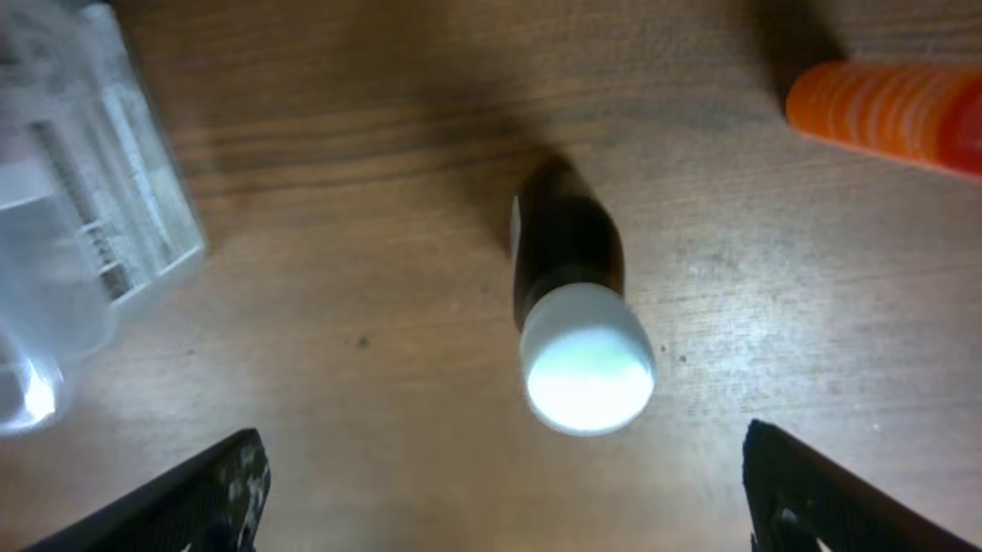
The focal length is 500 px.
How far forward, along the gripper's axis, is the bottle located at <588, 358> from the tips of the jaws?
approximately 0.7 inches
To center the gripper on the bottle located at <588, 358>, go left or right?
right
